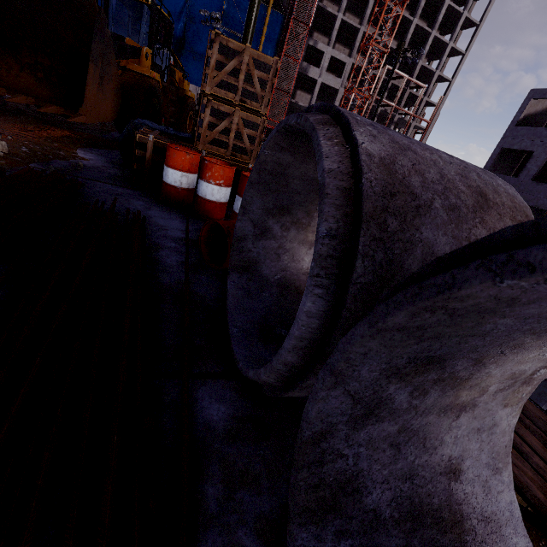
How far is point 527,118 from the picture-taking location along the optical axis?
2491cm

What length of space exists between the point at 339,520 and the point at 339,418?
1.24 feet

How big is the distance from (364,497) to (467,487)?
59 cm

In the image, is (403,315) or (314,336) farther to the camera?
(314,336)

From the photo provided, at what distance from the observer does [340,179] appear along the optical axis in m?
1.05

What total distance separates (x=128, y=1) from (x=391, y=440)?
14251mm

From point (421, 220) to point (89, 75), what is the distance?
754 centimetres

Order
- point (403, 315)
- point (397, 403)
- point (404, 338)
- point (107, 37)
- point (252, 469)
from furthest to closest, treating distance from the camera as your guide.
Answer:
point (107, 37) > point (252, 469) > point (397, 403) > point (404, 338) > point (403, 315)

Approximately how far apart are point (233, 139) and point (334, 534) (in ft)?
18.6

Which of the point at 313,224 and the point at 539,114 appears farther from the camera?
the point at 539,114

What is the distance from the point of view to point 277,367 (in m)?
1.24

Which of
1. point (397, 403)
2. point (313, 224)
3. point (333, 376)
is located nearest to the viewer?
point (333, 376)

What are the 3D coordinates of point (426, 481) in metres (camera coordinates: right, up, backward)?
(0.65, -0.88, -1.16)

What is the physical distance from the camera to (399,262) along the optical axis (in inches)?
41.0

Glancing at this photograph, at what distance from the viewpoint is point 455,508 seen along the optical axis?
1.20 m

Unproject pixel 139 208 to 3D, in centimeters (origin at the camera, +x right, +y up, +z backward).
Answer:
(-200, 98, -409)

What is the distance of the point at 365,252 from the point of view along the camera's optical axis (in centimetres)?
98

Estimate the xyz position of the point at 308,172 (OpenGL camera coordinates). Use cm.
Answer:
(28, 79, -213)

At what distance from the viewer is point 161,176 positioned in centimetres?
514

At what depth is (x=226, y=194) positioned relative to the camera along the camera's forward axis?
14.9ft

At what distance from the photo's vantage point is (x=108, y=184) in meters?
4.66

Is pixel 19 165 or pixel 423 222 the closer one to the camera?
pixel 423 222

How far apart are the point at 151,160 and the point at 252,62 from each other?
2468 mm
